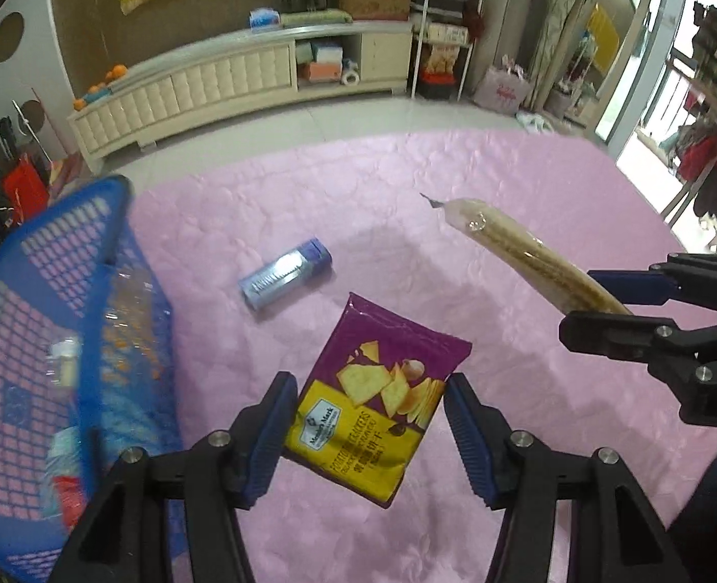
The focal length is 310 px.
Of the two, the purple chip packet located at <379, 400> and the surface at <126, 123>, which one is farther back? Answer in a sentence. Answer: The more distant is the surface at <126, 123>.
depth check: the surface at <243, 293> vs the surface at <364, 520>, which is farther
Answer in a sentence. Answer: The farther one is the surface at <243, 293>.
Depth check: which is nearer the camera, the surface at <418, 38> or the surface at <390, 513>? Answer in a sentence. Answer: Pretty sure it's the surface at <390, 513>.
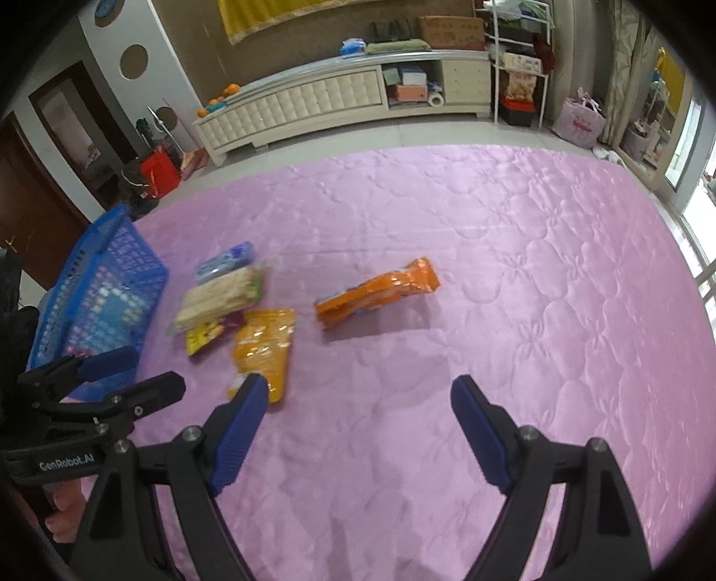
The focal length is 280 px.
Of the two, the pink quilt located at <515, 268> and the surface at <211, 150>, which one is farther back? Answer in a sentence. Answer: The more distant is the surface at <211, 150>.
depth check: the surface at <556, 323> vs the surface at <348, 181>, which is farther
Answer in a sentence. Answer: The farther one is the surface at <348, 181>.
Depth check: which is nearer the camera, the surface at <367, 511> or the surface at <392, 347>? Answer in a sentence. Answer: Pretty sure it's the surface at <367, 511>.
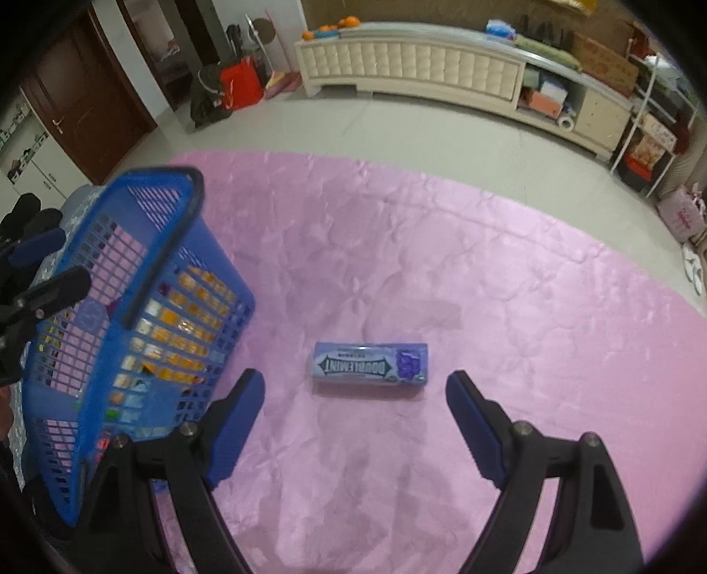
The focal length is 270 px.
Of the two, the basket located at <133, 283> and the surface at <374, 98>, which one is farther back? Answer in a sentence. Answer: The more distant is the surface at <374, 98>.
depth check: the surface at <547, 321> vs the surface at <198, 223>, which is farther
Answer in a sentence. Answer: The farther one is the surface at <547, 321>.
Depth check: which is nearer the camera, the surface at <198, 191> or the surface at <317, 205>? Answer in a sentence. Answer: Pretty sure it's the surface at <198, 191>.
